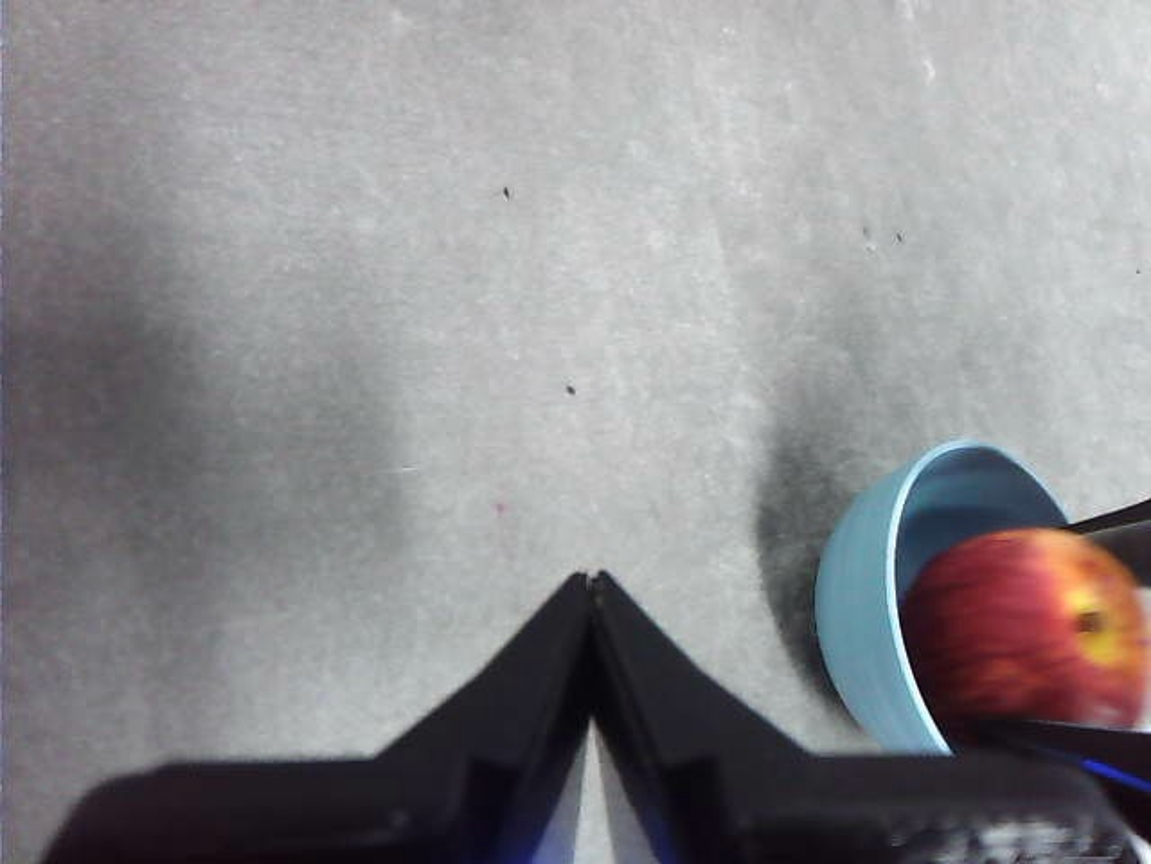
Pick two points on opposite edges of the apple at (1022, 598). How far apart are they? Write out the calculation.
Real span ≈ 5.8 cm
Edge pixels: (1017, 529), (1031, 718)
Span in the image = √((1031 − 1017)² + (718 − 529)²) = 190 px
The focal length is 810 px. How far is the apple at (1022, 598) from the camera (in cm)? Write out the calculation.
Distance = focal length × real span ÷ span in the image = 810 × 5.8 ÷ 190 = 24.7 cm
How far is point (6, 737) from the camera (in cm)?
17.4
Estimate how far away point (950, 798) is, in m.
0.053
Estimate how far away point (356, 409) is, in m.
0.235
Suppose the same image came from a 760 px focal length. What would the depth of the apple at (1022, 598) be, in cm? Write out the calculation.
Distance = focal length × real span ÷ span in the image = 760 × 5.8 ÷ 190 = 23.2 cm
